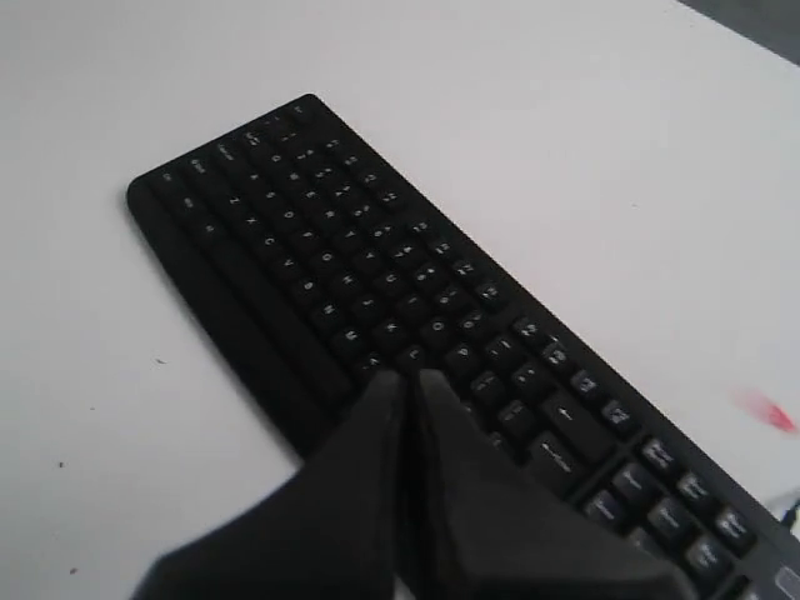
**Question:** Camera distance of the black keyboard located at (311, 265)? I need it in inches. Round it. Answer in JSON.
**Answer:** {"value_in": 13}

